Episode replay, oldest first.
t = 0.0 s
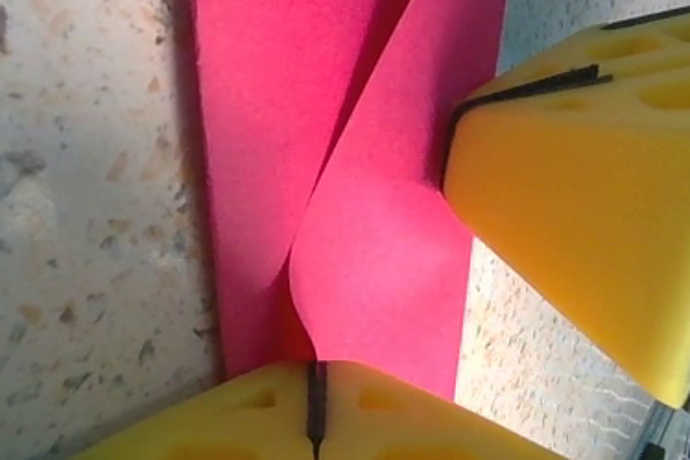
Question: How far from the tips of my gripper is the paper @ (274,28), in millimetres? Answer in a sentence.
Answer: From the fingertips, the distance to the paper @ (274,28) comes to 48 mm.

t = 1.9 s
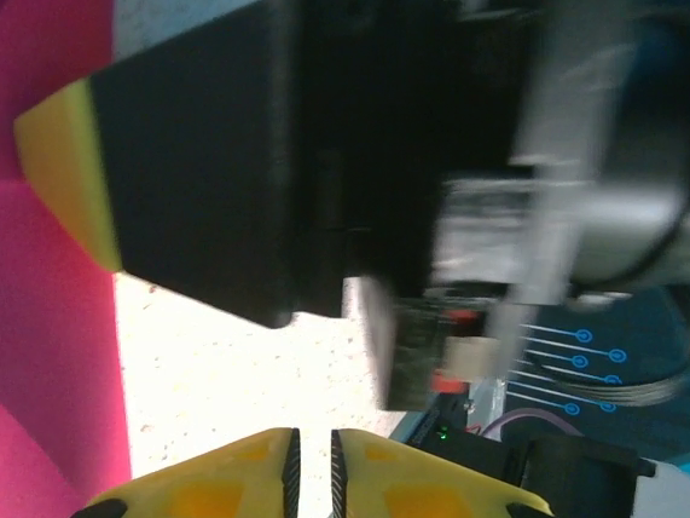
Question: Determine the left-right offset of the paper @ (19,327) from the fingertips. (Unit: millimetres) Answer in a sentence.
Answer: The left/right displacement of the paper @ (19,327) relative to the tool tip is 71 mm to the left.

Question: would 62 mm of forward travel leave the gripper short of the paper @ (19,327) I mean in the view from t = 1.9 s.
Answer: no

